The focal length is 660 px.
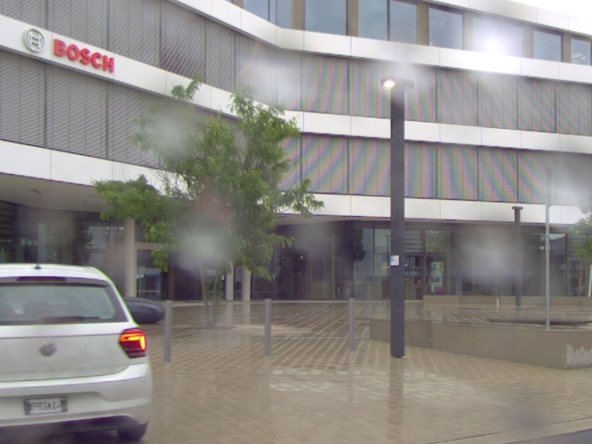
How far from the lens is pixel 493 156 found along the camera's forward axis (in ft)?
128

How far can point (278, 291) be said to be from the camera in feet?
133

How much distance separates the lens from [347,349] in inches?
453

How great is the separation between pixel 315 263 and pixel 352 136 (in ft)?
36.4

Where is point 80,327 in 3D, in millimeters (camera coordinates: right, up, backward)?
(-1595, -753, -4843)

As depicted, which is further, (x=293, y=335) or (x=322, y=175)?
(x=322, y=175)

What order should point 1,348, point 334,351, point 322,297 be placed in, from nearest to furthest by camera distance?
1. point 1,348
2. point 334,351
3. point 322,297

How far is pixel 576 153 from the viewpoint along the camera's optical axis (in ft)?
134

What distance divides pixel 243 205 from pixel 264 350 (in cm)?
536

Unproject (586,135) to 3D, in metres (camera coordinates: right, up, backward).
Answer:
(17.90, 5.14, -40.67)

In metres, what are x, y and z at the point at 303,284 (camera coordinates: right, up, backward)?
(0.49, -4.12, -44.72)

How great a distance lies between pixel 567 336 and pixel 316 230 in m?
33.9

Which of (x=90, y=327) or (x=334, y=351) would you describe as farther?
(x=334, y=351)

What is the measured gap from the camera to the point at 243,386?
1630 cm

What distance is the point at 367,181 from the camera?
3670cm

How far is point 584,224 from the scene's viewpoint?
3247 centimetres

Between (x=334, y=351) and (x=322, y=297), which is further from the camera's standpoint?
(x=322, y=297)

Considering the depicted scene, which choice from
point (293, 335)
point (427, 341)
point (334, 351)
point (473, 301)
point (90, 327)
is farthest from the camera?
point (473, 301)

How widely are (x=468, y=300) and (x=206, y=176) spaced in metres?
21.4

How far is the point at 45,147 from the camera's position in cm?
2427

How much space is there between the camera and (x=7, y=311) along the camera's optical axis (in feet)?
15.4

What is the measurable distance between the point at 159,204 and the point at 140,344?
35.4 ft

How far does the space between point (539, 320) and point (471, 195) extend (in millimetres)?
28418
